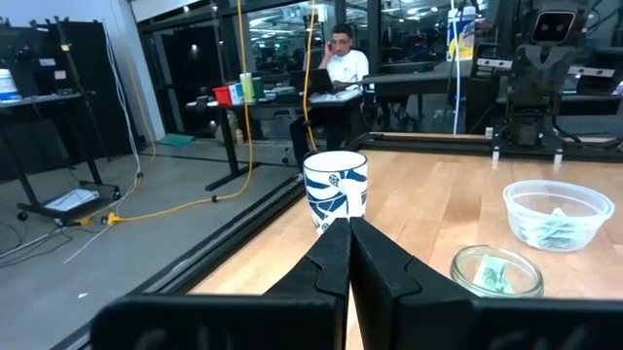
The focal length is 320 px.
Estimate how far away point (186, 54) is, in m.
4.013
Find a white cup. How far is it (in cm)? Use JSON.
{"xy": [336, 168], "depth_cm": 40.1}
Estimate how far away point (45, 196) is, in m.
2.975
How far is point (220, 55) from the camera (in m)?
3.783
